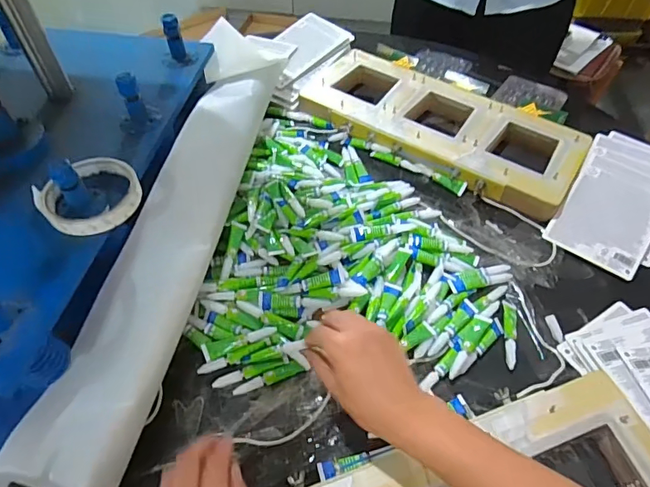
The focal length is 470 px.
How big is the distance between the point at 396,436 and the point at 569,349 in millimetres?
266

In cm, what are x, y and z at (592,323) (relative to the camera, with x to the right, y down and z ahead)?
(31.2, 9.3, 54.3)

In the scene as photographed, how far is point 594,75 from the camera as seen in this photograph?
110.6 centimetres

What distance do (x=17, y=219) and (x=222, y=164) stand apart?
22.4 cm

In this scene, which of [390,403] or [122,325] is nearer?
[390,403]

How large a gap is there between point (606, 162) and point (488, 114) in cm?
17.9

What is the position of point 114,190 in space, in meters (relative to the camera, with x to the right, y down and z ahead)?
(-0.210, -0.053, 0.472)

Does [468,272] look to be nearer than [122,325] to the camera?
No

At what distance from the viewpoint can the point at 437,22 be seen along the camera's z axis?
898mm

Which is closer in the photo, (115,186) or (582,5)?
(115,186)

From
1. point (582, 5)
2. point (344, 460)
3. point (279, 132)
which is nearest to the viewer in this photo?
point (344, 460)

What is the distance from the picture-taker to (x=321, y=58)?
804 mm

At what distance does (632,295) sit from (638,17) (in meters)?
2.119

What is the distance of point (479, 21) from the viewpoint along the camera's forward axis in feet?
2.813

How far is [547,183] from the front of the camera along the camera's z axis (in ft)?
2.067

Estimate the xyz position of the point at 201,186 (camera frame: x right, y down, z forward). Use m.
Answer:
(-0.144, -0.066, 0.548)

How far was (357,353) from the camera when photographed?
0.383 meters

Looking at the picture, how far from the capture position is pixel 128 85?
1.665ft

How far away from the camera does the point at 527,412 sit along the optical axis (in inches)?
17.64

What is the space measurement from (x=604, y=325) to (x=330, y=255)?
0.328 meters

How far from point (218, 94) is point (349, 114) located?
20.4 centimetres

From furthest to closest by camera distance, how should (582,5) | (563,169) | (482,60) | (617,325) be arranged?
(582,5)
(482,60)
(563,169)
(617,325)

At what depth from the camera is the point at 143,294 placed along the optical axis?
1.549 feet
